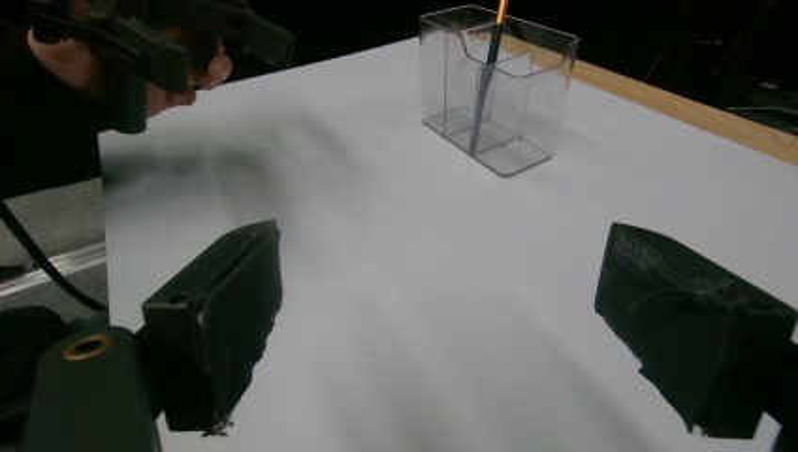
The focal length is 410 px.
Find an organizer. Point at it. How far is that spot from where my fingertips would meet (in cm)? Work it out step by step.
Where the fingertips would meet: pixel (430, 249), depth ≈ 11.2 cm
Organizer: pixel (499, 87), depth ≈ 29.7 cm
Ahead = object depth − fingertip depth = 29.7 − 11.2 = 18.5 cm
Right of the fingertips ≈ 6.5 cm
Down from the fingertips ≈ -10.7 cm
Total distance = √(ahead² + right² + down²) = √(18.5² + 6.5² + (-10.7)²) = 22.3 cm
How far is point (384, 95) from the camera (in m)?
0.472
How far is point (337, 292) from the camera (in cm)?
25.8
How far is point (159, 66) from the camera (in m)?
0.201
